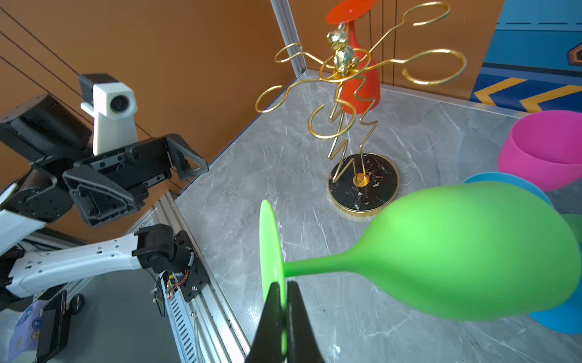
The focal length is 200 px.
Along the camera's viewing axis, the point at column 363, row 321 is 14 inches out.
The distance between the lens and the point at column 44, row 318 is 24 inches.
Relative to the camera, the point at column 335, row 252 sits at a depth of 17 inches.
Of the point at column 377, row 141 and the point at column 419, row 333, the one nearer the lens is the point at column 419, row 333.
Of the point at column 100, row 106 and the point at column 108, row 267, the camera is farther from the point at column 108, row 267.
